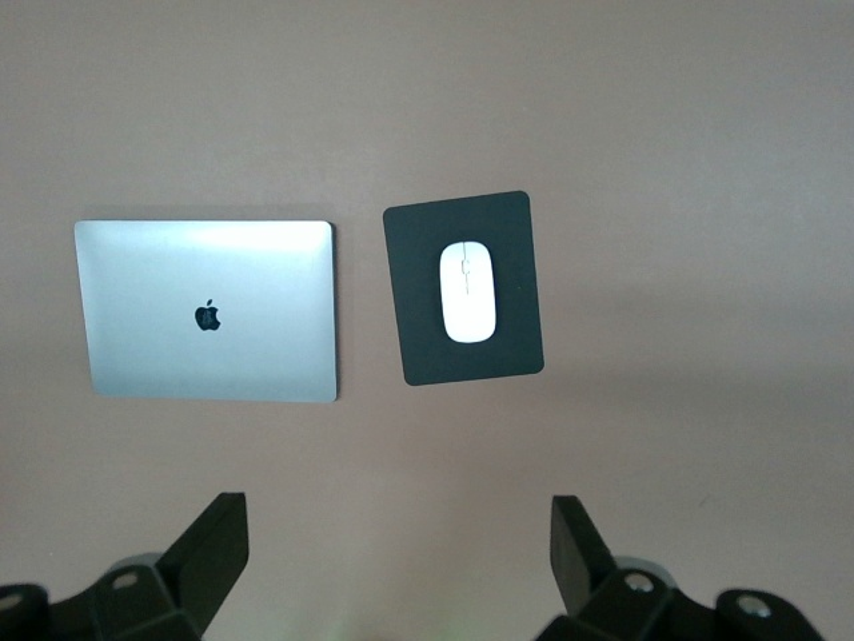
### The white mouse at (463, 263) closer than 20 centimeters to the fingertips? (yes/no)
no

